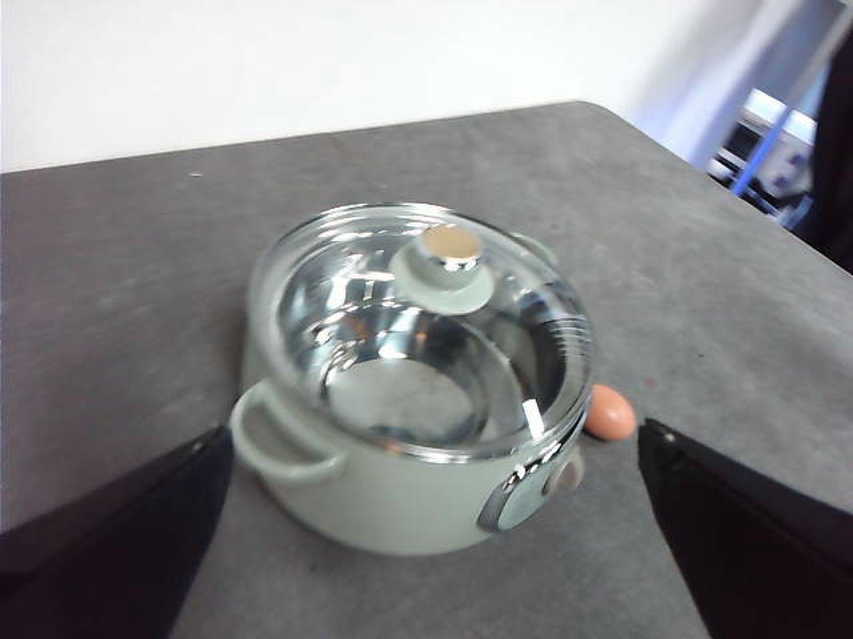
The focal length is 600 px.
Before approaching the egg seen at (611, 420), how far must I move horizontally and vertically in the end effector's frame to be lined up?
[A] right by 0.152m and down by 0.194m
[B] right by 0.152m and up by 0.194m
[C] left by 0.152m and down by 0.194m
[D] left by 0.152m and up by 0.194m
A
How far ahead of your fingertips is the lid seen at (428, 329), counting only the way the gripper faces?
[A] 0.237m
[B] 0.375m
B
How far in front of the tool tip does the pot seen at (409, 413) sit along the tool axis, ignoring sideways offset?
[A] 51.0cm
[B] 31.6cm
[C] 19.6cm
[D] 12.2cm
B
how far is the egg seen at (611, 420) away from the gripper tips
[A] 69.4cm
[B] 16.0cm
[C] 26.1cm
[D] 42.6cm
D
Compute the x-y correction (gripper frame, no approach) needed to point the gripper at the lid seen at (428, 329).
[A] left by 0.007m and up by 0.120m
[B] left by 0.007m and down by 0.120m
B
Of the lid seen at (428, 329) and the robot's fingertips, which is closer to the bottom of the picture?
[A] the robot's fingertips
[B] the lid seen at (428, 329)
A
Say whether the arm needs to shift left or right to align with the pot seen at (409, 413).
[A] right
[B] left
B
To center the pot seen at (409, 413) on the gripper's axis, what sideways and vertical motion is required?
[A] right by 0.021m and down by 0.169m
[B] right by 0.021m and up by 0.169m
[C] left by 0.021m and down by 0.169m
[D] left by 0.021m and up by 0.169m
C
